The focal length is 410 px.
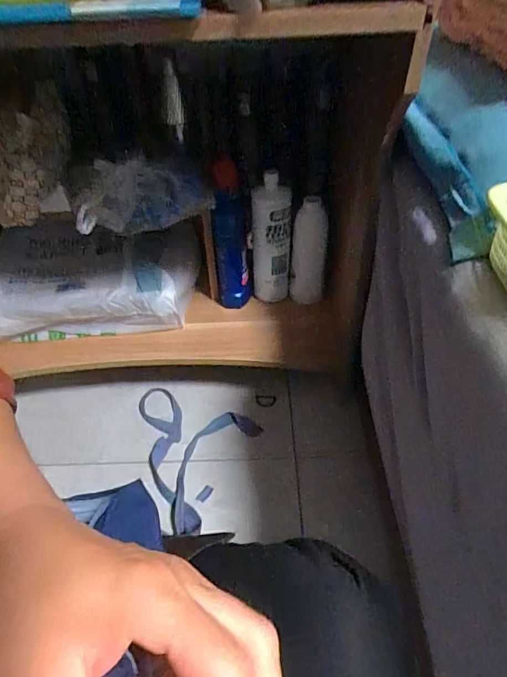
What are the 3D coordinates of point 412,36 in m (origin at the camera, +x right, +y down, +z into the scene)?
(0.156, -0.296, 0.405)

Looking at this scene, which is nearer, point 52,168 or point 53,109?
point 53,109

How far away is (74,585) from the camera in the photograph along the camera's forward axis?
0.475 ft

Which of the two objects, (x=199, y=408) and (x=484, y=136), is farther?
(x=199, y=408)

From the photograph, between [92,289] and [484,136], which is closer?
[484,136]

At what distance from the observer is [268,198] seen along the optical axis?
721 mm

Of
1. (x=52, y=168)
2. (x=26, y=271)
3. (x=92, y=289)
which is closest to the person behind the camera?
(x=52, y=168)

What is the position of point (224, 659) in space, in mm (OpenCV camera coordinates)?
(-9, 102, 131)

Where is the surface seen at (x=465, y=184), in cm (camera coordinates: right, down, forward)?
(21.0, -15.2, 40.8)

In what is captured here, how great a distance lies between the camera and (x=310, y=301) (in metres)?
0.853

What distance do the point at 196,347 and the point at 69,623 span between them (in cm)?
67.0

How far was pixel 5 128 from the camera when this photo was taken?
1.960 ft

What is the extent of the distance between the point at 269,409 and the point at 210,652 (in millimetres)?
730

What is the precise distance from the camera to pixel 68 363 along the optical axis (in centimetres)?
79.5

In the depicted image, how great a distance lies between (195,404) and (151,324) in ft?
0.665

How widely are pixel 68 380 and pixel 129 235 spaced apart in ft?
1.166

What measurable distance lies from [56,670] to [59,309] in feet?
2.335

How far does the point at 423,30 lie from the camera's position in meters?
0.389

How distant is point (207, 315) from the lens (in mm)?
856

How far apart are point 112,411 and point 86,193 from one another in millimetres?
430

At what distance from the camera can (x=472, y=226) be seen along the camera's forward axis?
38.1 cm

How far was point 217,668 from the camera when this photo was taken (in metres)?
0.131

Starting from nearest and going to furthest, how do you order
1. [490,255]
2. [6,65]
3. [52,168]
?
1. [490,255]
2. [6,65]
3. [52,168]
